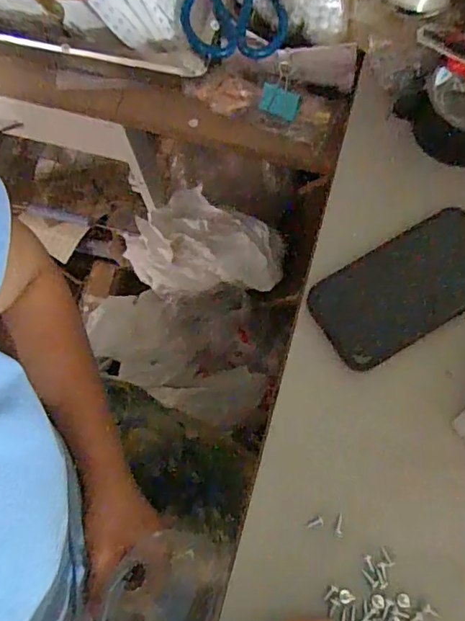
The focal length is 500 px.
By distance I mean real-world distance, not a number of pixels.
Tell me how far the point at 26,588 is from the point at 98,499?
10.2 cm

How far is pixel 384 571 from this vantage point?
13.42 inches

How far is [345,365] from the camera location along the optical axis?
1.300ft

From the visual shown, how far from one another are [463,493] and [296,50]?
44.9cm

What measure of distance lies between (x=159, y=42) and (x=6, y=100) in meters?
0.218

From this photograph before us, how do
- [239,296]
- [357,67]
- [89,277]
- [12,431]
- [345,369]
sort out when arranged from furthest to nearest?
[89,277], [239,296], [357,67], [345,369], [12,431]

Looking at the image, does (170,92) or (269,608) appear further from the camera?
(170,92)

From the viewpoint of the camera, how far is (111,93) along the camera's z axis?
595 mm

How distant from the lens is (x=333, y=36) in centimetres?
51.8

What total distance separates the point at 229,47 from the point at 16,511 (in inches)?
18.32

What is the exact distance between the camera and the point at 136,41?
0.541 metres

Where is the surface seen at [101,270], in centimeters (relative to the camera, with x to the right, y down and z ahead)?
(-26.9, -8.2, 106.6)

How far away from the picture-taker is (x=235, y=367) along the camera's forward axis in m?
0.786

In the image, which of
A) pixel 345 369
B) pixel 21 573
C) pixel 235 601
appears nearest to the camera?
pixel 21 573

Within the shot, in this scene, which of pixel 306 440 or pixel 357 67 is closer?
pixel 306 440

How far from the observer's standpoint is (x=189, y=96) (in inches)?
22.63

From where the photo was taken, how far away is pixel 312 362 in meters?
0.396

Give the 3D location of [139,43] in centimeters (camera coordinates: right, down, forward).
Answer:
(-9.6, -27.8, 54.1)

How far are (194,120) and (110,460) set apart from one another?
1.227 feet

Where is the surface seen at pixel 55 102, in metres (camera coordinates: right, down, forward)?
(-0.207, -0.245, 0.618)

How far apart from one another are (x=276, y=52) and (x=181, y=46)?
0.104 m

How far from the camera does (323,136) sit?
55.3cm
